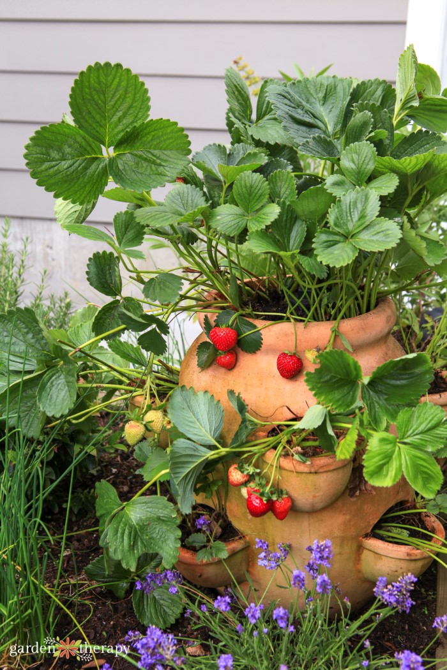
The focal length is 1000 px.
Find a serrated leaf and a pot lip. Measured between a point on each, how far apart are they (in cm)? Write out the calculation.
Serrated leaf: pixel (108, 102), depth: about 119.3 cm
Pot lip: pixel (348, 325), depth: about 125.2 cm
Gap in the image plane: about 39.8 cm
Depth gap = 125.2 - 119.3 = 5.9 cm
Total distance = sqrt(gap in the image plane^2 + depth gap^2) = sqrt(39.8^2 + 5.9^2) = 40.2 cm
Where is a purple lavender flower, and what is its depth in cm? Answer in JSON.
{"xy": [396, 592], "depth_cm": 114.0}
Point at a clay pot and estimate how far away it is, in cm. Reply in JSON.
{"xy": [266, 374], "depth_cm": 125.8}
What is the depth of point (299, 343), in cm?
125.5
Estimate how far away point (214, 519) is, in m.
1.307
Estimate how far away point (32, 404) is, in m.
1.306
